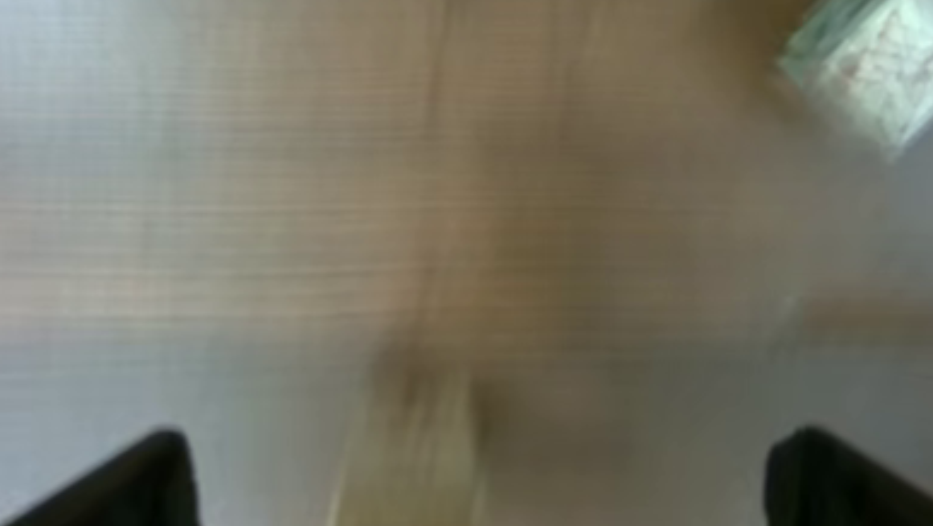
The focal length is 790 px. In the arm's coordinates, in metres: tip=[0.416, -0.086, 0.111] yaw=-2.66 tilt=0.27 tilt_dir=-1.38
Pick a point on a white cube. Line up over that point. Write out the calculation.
White cube: at (893, 42)
Where the gripper would land: (457, 229)
Gap right in the image ≈ 0.100 m
Gap up in the image ≈ 0.051 m
Image right, in the arm's axes = (cos(yaw), sin(yaw)) = (cos(-2.66), sin(-2.66)) = (-0.886, -0.463)
Image up, in the arm's axes = (-sin(yaw), cos(yaw)) = (0.463, -0.886)
Move = gap right × image right + gap up × image up = 0.100 × (-0.886, -0.463) + 0.051 × (0.463, -0.886) = (-0.065, -0.091) m
New position = tip + move = (0.416, -0.086) + (-0.065, -0.091) = (0.351, -0.177) m
Length of the move = √((-0.065)² + (-0.091)²) = 0.112 m
Lined up before the move (within 0.02 m)? 0.112 ≥ 0.02, so no
